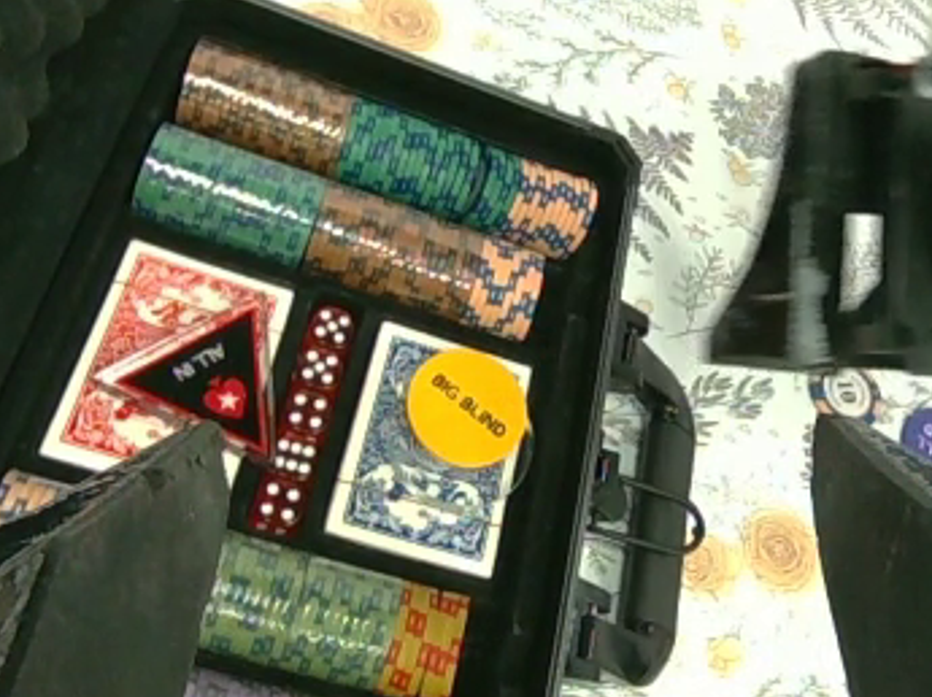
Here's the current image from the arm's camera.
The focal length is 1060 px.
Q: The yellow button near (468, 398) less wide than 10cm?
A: Yes.
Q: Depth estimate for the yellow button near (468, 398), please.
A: 40.9cm.
